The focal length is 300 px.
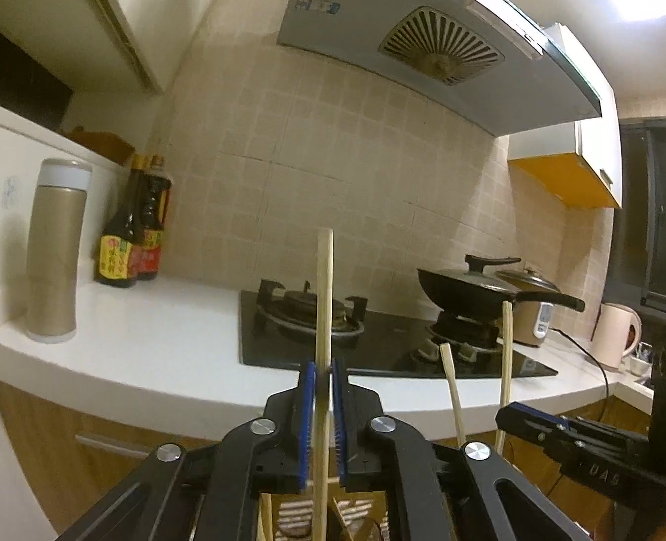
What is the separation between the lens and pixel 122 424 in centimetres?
22.4

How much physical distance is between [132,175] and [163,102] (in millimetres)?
335

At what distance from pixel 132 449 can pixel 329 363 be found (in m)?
0.29

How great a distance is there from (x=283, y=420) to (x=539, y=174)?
55.01 inches

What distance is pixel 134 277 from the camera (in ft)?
1.73

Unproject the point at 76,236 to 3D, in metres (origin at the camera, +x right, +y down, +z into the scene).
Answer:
(-0.286, -0.045, 0.249)

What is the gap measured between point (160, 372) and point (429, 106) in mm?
1079

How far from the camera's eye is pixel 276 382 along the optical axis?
1.045ft

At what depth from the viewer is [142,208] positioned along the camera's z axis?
573 mm

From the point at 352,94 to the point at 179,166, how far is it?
558 mm

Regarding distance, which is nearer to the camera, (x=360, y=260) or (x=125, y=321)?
(x=125, y=321)

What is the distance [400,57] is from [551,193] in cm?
98.9

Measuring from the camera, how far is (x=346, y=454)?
69 millimetres

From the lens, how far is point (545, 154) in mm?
869

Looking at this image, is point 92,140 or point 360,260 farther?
point 360,260

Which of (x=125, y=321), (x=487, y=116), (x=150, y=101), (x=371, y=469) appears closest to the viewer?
(x=371, y=469)

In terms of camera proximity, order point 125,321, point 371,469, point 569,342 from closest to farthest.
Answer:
point 371,469 < point 125,321 < point 569,342

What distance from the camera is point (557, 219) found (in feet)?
3.96

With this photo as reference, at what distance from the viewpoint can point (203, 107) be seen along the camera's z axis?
718 mm

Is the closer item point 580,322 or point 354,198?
point 354,198

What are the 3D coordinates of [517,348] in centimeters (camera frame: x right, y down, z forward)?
(60.3, 24.0, 82.8)

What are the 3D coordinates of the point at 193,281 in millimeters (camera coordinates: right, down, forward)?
(-357, 24, 719)

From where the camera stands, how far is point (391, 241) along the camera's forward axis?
939 mm
